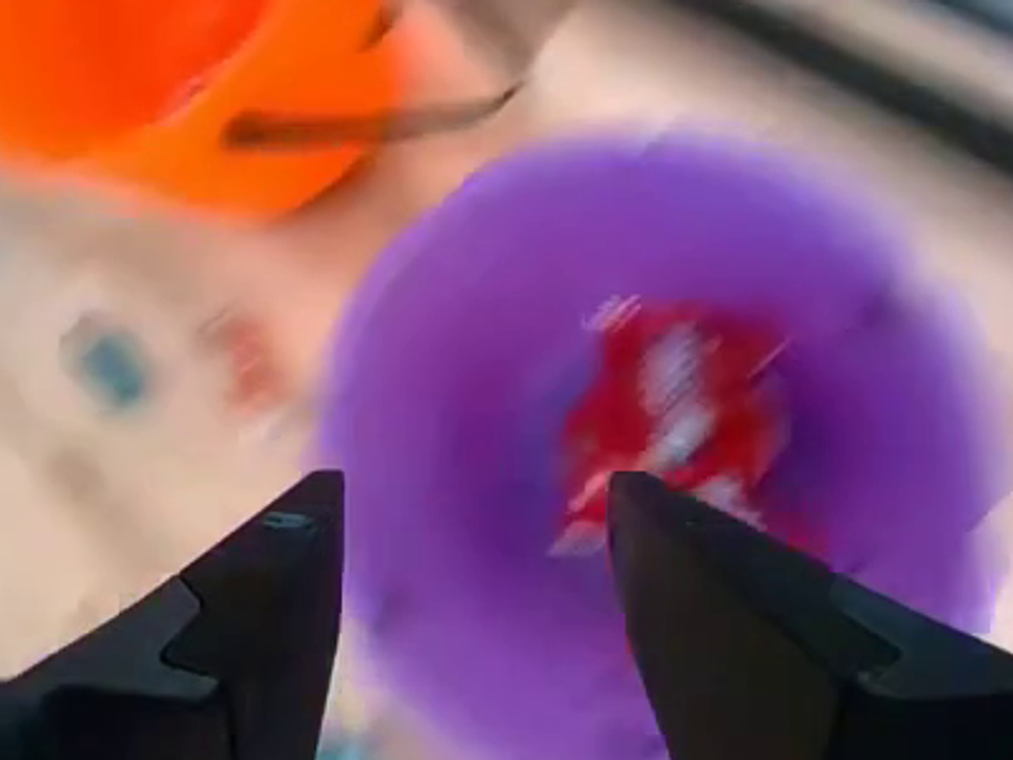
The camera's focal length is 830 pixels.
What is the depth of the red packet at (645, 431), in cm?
31.2
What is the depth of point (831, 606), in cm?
6.9
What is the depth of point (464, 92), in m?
0.377
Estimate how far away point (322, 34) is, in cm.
28.6
